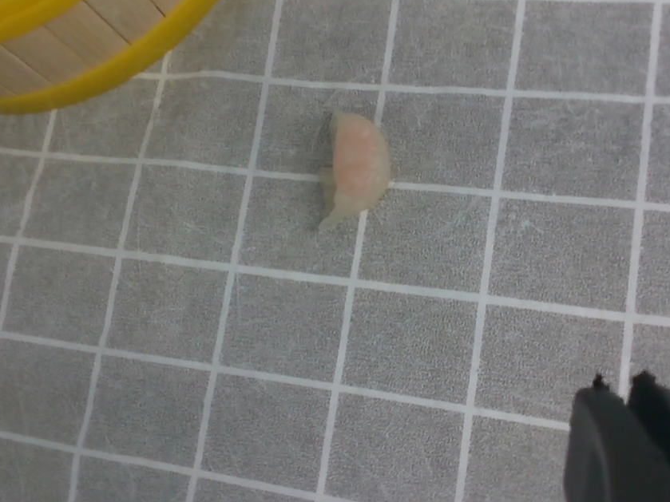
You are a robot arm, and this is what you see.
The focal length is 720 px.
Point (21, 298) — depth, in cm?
Point (21, 298) sits about 30.2 cm away.
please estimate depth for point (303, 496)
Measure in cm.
Estimated at 25.7 cm.
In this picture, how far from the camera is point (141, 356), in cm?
Depth: 28.3 cm.
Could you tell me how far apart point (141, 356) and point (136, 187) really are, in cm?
approx 7.0 cm
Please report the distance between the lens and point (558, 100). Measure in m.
Close to 0.269 m.
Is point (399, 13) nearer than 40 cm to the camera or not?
yes
